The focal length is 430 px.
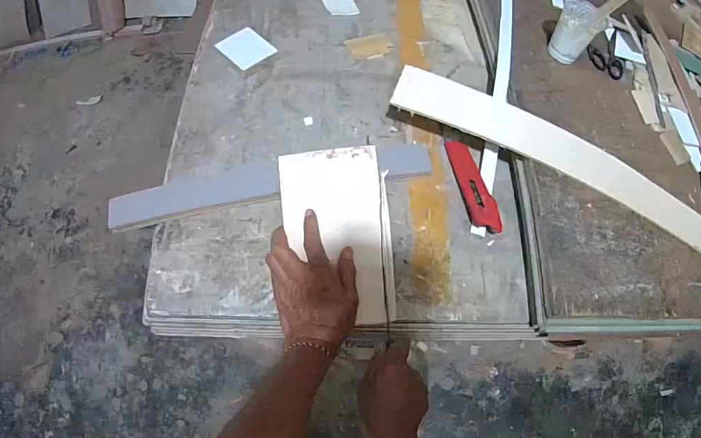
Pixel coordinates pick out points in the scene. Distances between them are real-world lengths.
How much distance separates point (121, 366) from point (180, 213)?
92.2 cm

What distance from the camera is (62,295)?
1194 millimetres

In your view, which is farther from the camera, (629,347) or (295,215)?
(629,347)

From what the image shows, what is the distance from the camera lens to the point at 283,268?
0.412 meters

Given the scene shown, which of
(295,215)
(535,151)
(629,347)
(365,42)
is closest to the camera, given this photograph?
(295,215)

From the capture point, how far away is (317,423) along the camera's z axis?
3.693ft

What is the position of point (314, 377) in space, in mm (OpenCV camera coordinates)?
(-31, 137, 358)

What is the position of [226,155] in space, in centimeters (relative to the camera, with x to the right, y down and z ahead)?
(-15.2, -8.3, 51.9)

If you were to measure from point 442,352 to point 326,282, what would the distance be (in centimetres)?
87.0

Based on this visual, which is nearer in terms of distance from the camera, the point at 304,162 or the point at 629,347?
the point at 304,162

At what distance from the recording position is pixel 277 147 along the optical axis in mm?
526

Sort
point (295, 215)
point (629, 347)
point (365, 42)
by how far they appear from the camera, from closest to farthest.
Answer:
1. point (295, 215)
2. point (365, 42)
3. point (629, 347)

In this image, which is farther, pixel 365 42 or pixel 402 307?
pixel 365 42

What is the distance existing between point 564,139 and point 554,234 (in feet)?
0.462

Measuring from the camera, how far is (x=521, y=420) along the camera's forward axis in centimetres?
111.1

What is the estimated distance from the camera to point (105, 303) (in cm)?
120.6

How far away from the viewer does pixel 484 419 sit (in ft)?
3.652

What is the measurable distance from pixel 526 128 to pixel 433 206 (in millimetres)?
156

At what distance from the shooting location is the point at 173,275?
0.450 meters

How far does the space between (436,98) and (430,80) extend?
0.031 metres

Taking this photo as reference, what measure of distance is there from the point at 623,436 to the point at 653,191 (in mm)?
1080

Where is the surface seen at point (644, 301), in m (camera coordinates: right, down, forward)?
(0.344, 0.078, 0.412)

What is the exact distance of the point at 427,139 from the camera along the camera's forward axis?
0.541 m
